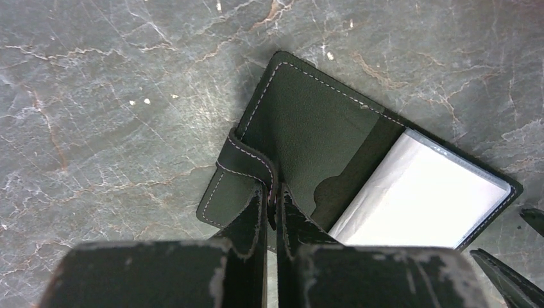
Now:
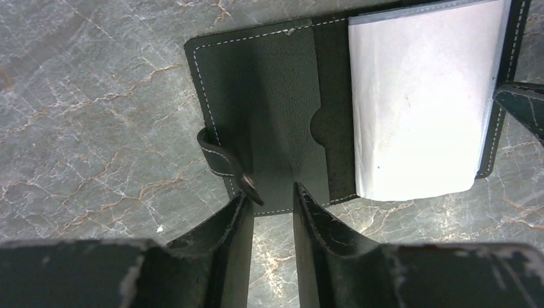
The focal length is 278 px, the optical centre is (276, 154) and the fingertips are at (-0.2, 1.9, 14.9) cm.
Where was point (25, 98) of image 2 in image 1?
[76, 177]
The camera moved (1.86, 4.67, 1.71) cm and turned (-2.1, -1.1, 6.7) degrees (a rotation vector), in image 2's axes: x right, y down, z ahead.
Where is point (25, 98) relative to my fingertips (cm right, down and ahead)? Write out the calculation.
Same point in image 1: (76, 177)
Lens distortion: small
Without the rotation = (76, 177) rotated by (2.1, 1.1, -6.7) degrees = (88, 189)
Shift in y = 189 − 98 = 91 px
Pixels from centre = 189 − 154 = 35 px
Depth = (focal length × move down − pixels from centre × move ahead) / shift = (278 × 4.67 − 35 × 1.71) / 91 = (1298.26 − 59.85) / 91 = 1238.41 / 91 = 13.6 cm
Right of the camera = (x − centre x) × depth / focal length = (25 − 276) × 13.6 / 278 = -12.3 cm
Down from the camera = (y − centre y) × depth / focal length = (98 − 154) × 13.6 / 278 = -2.7 cm
Offset = (right, down, depth) − fingertips = (-12.3, -2.7, 13.6) − (-0.2, 1.9, 14.9) = (-12.1, -4.6, -1.3) cm
Would the fingertips close on that exact spot? no
